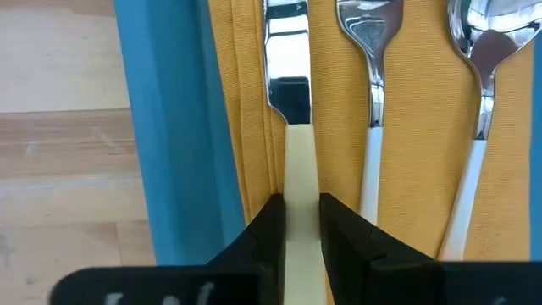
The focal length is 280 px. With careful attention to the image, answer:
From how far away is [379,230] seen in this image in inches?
2.88

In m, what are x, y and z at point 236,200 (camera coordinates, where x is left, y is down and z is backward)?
(0.015, 0.018, -0.112)

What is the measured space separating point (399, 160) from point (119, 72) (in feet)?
0.37

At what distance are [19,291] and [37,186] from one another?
4.9 centimetres

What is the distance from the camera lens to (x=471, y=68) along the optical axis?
105 millimetres

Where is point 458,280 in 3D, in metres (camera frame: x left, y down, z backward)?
(-0.024, 0.016, -0.035)

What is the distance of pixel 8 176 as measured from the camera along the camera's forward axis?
0.11 metres

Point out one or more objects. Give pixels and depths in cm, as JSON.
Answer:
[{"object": "yellow napkin", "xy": [414, 101], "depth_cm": 10.6}, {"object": "spoon", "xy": [483, 76], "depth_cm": 10.5}, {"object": "knife", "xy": [288, 51], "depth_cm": 9.8}, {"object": "fork", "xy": [372, 85], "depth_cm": 10.1}]

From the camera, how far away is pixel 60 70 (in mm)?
99

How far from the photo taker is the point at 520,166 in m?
0.11

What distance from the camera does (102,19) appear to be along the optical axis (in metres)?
0.10

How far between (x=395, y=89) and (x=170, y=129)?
8.7cm

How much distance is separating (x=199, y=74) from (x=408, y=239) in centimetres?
10.7

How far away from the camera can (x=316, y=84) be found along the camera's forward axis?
0.10 m

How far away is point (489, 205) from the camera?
11.4 centimetres
